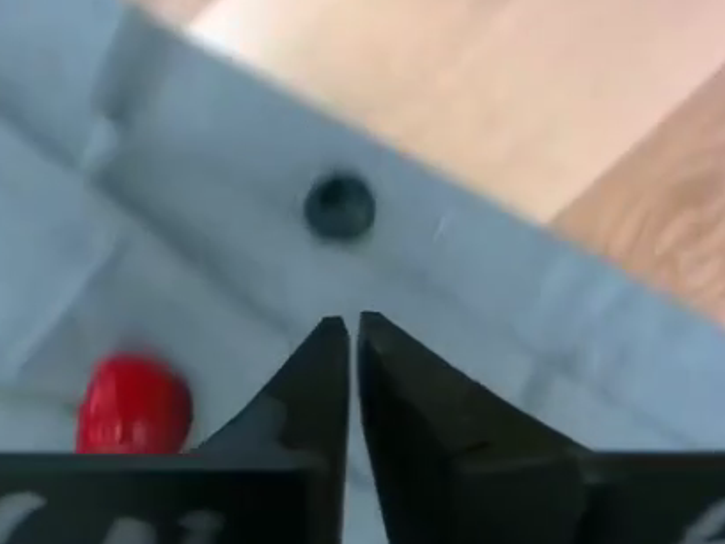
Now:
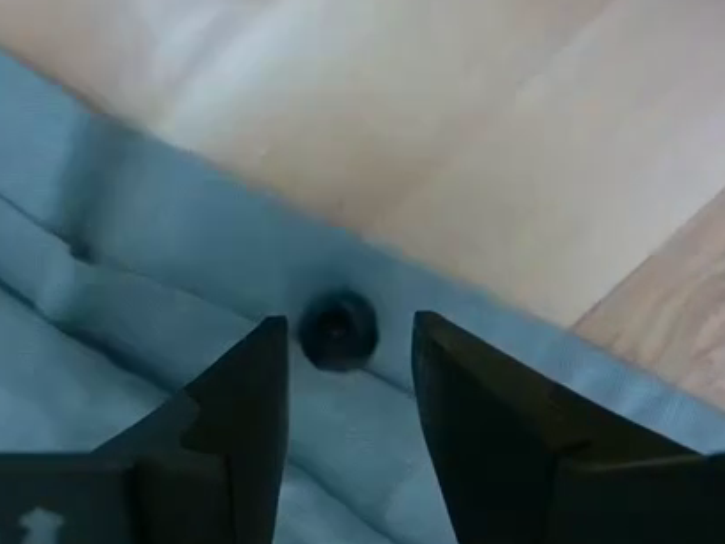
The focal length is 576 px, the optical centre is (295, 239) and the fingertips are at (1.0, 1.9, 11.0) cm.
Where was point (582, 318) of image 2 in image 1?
[560, 212]
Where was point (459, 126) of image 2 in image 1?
[445, 44]
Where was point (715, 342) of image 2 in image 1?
[678, 244]
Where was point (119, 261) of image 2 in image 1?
[152, 136]
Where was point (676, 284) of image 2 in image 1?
[642, 187]
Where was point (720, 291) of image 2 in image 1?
[681, 196]
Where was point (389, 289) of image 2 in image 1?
[386, 178]
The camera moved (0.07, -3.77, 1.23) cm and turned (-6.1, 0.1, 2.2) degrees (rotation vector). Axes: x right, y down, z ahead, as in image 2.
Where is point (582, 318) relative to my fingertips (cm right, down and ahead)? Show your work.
In image 1: (560, 212)
Lens distortion: small
With the camera's turn undone = (560, 212) rotated by (6.1, -0.1, -2.2) degrees = (559, 140)
Shift in y = 140 - 318 = -178 px
Pixels from centre = 140 - 239 = -99 px
Depth = (focal length * move down - pixels from centre * move ahead) / shift = (576 * (-3.77) - (-99) * 1.23) / (-178) = (-2171.52 - (-121.77)) / (-178) = -2049.75 / (-178) = 11.5 cm
Right of the camera = (x - centre x) * depth / focal length = (582 - 295) * 11.5 / 576 = 5.7 cm
Down from the camera = (y - centre y) * depth / focal length = (318 - 239) * 11.5 / 576 = 1.6 cm
From the fingertips = (right, down, depth) - fingertips = (5.7, 1.6, 11.5) - (1.0, 1.9, 11.0) = (4.7, -0.3, 0.5) cm
Between the fingers? maybe
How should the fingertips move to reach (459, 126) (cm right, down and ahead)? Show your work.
In image 1: (445, 44)
Lens distortion: small
With the camera's turn undone = (445, 44) rotated by (6.1, -0.1, -2.2) degrees = (441, -33)
Shift in y = -33 - 126 = -159 px
Pixels from centre = -33 - 239 = -272 px
Depth = (focal length * move down - pixels from centre * move ahead) / shift = (576 * (-3.77) - (-272) * 1.23) / (-159) = (-2171.52 - (-334.56)) / (-159) = -1836.96 / (-159) = 11.6 cm
Right of the camera = (x - centre x) * depth / focal length = (459 - 295) * 11.6 / 576 = 3.3 cm
Down from the camera = (y - centre y) * depth / focal length = (126 - 239) * 11.6 / 576 = -2.3 cm
From the fingertips = (right, down, depth) - fingertips = (3.3, -2.3, 11.6) - (1.0, 1.9, 11.0) = (2.3, -4.2, 0.6) cm
Between the fingers? no
